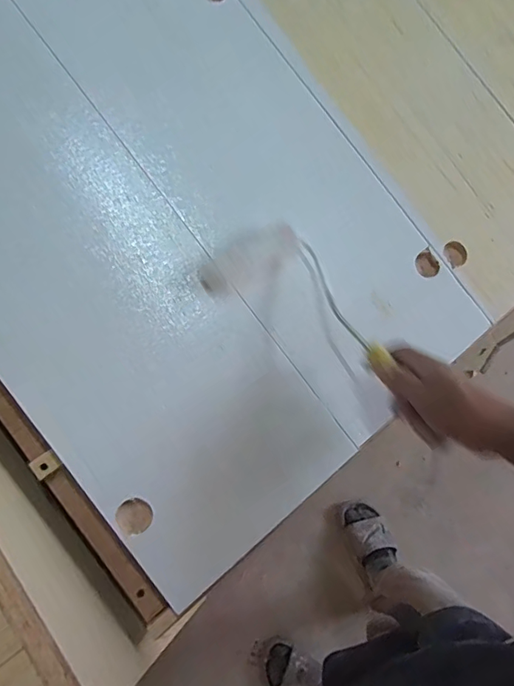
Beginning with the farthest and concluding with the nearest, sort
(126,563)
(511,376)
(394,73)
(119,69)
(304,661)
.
(511,376) → (304,661) → (394,73) → (119,69) → (126,563)

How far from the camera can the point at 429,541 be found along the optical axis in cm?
130.5

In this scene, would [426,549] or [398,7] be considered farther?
[426,549]

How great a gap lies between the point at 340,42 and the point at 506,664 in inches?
27.93

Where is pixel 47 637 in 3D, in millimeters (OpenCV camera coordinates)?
(-145, 205, 341)

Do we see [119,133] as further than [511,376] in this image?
No

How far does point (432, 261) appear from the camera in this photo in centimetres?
60.0

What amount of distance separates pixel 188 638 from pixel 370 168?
1.150 metres

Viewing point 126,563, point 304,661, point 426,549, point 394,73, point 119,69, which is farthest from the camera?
point 426,549

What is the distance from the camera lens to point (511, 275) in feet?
2.008

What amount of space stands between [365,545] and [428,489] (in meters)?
0.247

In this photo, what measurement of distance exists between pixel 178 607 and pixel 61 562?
119 mm

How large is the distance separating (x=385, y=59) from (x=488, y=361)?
1.161m

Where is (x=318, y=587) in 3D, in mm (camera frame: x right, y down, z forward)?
(163, 632, 1220)

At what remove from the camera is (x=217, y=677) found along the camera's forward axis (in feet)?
3.786

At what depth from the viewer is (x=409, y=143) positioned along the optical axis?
0.624 m

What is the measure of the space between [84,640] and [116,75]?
58.5 cm

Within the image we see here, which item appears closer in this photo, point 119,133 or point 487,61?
point 119,133

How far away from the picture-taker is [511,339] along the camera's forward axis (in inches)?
61.01

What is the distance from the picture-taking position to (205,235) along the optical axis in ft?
1.763

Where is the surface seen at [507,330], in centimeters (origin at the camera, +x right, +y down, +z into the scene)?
(85.6, -4.5, 156.0)

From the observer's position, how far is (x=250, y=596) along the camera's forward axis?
120.7 cm

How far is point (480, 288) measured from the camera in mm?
601
